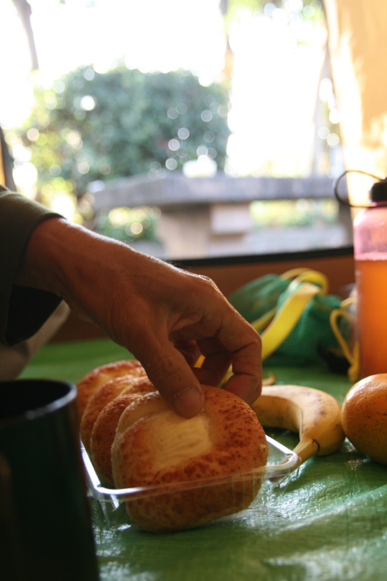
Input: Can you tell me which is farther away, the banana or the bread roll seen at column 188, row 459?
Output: the banana
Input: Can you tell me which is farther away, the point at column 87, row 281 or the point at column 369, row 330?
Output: the point at column 369, row 330
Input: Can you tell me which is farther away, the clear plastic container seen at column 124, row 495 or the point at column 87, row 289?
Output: the point at column 87, row 289
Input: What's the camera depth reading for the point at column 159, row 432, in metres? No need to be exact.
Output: 0.40 m
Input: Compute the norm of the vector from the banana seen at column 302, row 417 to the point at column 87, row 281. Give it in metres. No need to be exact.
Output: 0.19 m
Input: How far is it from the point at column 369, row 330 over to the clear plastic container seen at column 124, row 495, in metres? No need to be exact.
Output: 0.30 m
